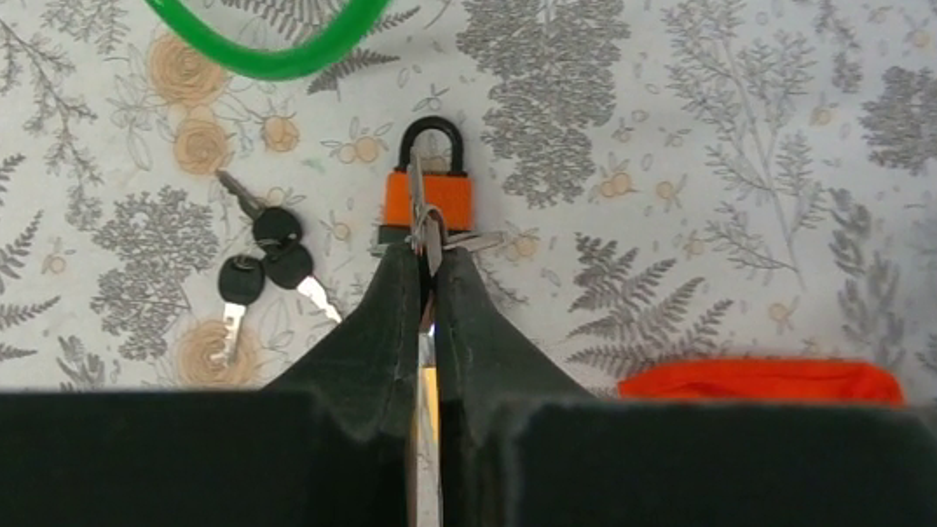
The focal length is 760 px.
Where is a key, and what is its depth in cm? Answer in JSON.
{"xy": [241, 274], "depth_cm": 37.1}
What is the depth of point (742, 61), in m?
0.40
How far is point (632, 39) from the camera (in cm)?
39.8
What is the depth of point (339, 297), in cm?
37.9
